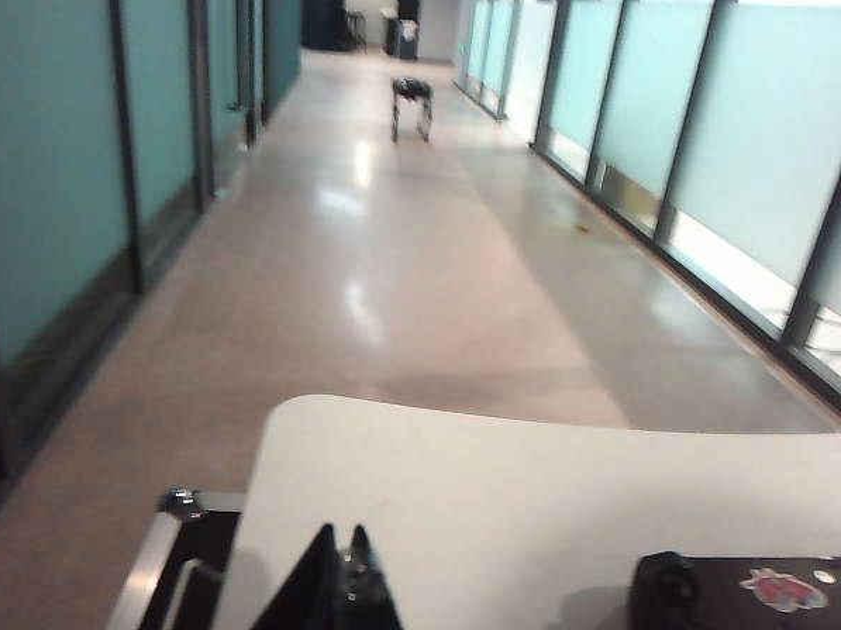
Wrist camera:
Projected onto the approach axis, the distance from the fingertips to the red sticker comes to 8.0 inches.
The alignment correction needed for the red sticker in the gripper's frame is 9.9 inches to the right and 11.3 inches down.
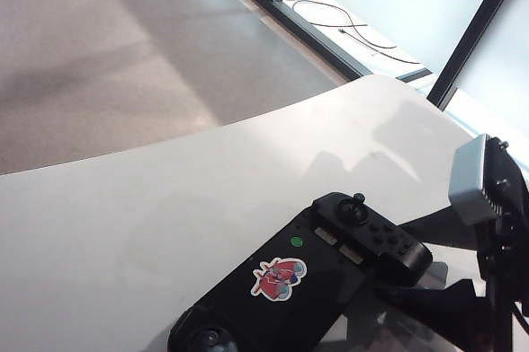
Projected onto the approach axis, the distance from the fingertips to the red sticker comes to 6.9 inches.
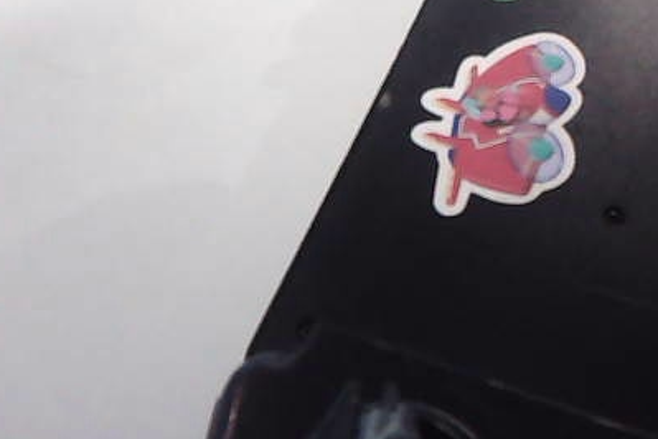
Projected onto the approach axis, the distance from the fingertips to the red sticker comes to 2.5 inches.
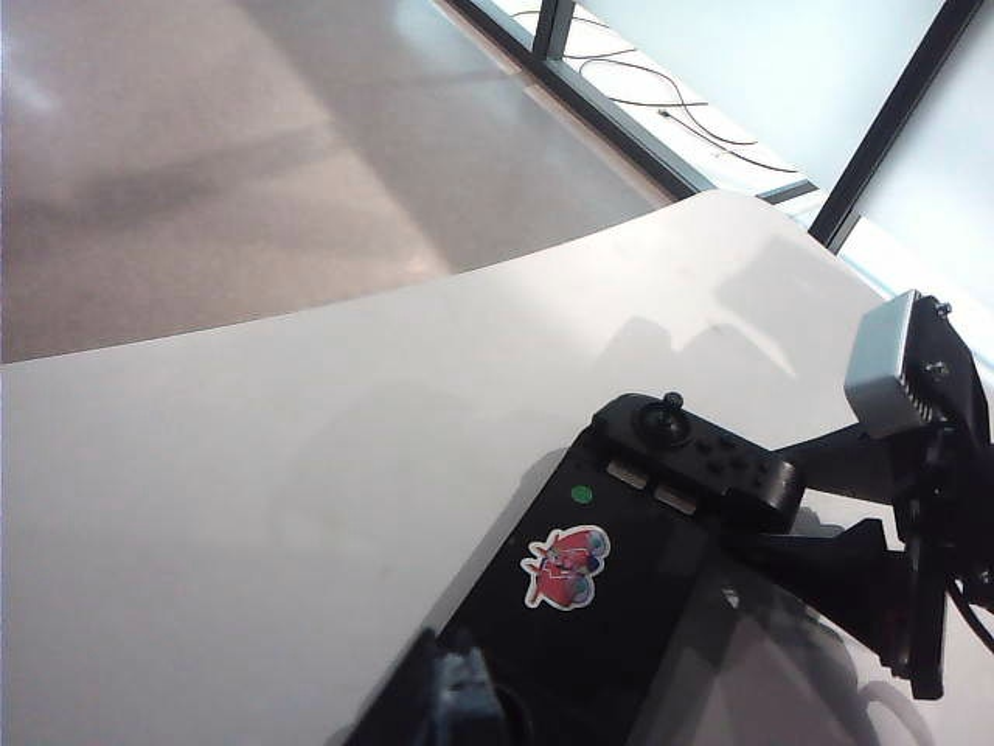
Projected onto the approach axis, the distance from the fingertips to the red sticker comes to 6.4 inches.
